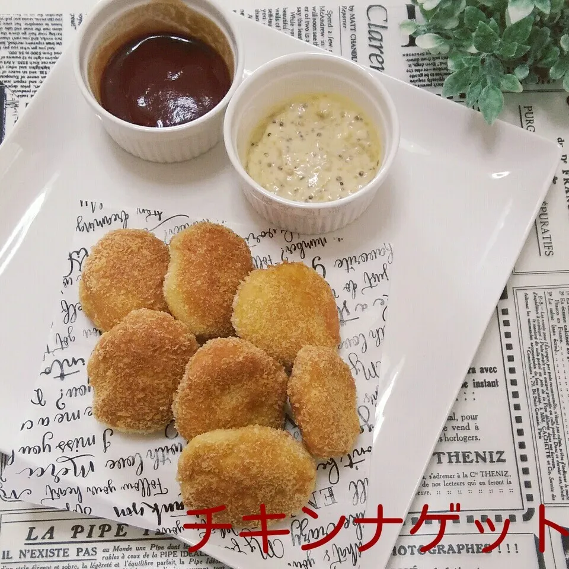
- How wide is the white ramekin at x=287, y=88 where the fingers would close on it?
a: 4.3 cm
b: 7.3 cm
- b
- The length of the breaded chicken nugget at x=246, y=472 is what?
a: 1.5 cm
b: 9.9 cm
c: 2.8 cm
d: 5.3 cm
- d
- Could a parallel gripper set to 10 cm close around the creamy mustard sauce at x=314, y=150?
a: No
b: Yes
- b
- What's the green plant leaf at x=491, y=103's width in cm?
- 1.1 cm
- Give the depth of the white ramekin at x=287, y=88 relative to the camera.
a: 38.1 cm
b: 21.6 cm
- a
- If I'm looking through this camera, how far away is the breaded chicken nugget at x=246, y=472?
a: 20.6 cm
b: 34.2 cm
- b
